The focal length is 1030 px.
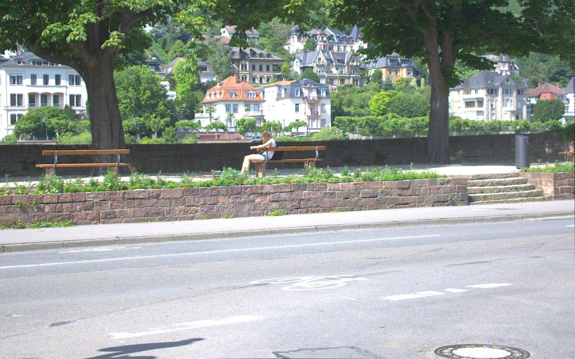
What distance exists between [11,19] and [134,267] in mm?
13425

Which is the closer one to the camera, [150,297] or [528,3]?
[150,297]

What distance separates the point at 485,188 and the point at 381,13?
40.7 feet

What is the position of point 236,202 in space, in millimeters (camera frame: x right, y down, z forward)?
(-1058, 568, 22066)

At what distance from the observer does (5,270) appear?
42.5ft

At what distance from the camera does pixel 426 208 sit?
81.0 feet

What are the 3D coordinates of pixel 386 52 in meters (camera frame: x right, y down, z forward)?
(3.90, -4.73, 39.63)

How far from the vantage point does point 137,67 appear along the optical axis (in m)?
32.2

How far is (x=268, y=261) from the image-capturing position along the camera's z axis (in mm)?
13467

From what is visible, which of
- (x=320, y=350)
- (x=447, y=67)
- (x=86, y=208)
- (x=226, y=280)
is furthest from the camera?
(x=447, y=67)

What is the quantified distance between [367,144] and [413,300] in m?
26.7

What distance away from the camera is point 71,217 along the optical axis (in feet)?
66.0

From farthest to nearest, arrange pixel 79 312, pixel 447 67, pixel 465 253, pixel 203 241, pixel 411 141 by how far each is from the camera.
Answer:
pixel 411 141, pixel 447 67, pixel 203 241, pixel 465 253, pixel 79 312

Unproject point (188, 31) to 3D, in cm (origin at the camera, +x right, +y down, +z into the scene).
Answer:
(-245, -362, 2587)

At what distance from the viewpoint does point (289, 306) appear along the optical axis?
9887 mm

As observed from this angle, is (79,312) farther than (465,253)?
No

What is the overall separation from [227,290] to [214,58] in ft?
51.3

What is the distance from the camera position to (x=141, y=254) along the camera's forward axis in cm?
1493

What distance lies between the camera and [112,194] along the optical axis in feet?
67.5

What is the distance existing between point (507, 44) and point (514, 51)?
2088mm

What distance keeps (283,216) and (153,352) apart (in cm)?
1478

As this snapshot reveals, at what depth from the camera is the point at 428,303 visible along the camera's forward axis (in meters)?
9.95

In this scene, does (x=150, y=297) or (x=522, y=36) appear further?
(x=522, y=36)
